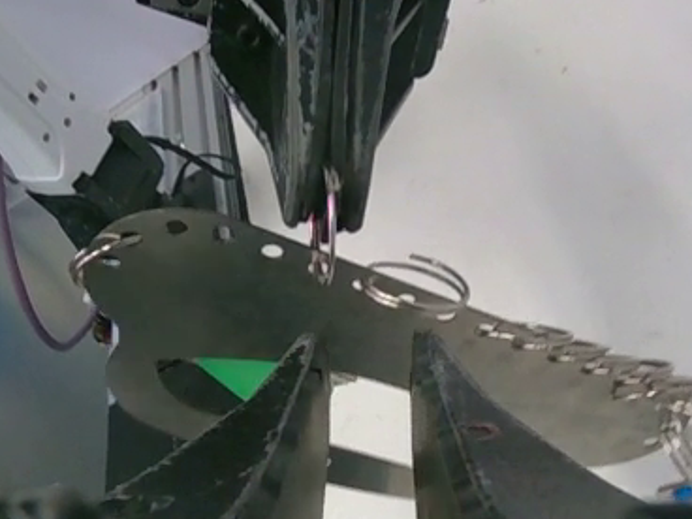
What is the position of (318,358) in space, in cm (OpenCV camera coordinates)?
(-0.4, 1.5, 12.8)

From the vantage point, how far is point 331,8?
0.526 ft

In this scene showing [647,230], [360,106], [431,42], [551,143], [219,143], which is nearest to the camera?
[360,106]

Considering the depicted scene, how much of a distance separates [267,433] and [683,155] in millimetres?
448

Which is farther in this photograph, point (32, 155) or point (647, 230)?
point (32, 155)

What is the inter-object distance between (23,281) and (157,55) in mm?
280

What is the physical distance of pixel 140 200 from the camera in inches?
25.07

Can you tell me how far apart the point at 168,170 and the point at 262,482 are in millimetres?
718

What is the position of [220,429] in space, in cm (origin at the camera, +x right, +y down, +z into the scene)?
(-1.5, 2.0, 9.7)

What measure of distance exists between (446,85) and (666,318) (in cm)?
28.2

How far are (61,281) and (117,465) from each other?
0.244 metres

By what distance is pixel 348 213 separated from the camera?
0.520 ft

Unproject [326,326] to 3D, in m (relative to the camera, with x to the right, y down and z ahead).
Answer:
(-0.004, 0.014, 0.168)

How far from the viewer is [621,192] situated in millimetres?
491

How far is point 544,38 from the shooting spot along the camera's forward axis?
60.4cm

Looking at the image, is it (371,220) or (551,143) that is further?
(371,220)

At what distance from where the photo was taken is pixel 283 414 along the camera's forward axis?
102 mm

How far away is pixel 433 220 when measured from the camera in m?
0.561

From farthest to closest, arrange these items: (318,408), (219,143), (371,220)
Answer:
(219,143) → (371,220) → (318,408)

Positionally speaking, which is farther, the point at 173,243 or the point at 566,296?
the point at 566,296

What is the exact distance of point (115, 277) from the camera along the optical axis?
0.533 ft

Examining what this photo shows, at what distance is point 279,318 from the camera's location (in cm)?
16.6

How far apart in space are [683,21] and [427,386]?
1.675 feet
